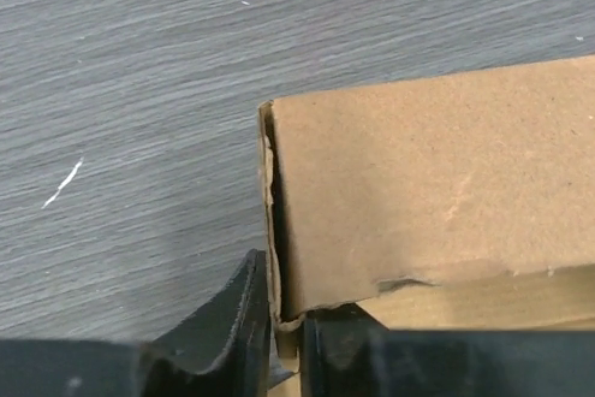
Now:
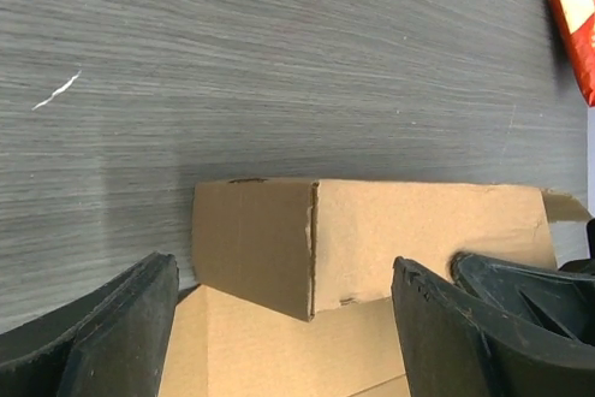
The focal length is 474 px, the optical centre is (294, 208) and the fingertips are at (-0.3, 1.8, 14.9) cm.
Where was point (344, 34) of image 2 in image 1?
out of view
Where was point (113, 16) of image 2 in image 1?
[109, 93]
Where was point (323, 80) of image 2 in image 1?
[408, 49]
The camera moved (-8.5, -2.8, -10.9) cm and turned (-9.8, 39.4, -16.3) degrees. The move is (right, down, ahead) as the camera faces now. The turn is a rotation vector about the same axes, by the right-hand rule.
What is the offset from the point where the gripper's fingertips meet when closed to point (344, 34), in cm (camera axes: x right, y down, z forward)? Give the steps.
Match in image 1: out of view, so can't triangulate
Depth by eye ≈ 30.9 cm
Right of the camera = (x − centre x) × depth ÷ focal length = (344 − 294) × 30.9 ÷ 474 = 3.3 cm
Down from the camera = (y − centre y) × depth ÷ focal length = (34 − 208) × 30.9 ÷ 474 = -11.3 cm
From the fingertips = (right, down, depth) − fingertips = (3.3, -11.3, 30.9) − (-0.3, 1.8, 14.9) = (3.6, -13.1, 16.0) cm
Between the fingers? no
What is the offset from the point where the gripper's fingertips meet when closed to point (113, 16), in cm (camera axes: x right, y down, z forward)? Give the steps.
Match in image 1: (109, 93)
Lens distortion: small
Without the rotation = (109, 93) rotated by (9.8, -39.4, 16.3) degrees = (-484, -326)
Disparity in x = -484 − 113 = -597 px
Pixels from centre = -484 − 294 = -778 px
Depth = (focal length × move right − pixels from centre × move ahead) ÷ disparity = (474 × (-8.5) − (-778) × (-10.9)) ÷ (-597) = (-4029 − 8480.2) ÷ (-597) = -12509.2 ÷ (-597) = 21.0 cm
Right of the camera ≈ -8.1 cm
Down from the camera ≈ -8.6 cm
From the fingertips = (right, down, depth) − fingertips = (-8.1, -8.6, 21.0) − (-0.3, 1.8, 14.9) = (-7.8, -10.4, 6.1) cm
Between the fingers? no
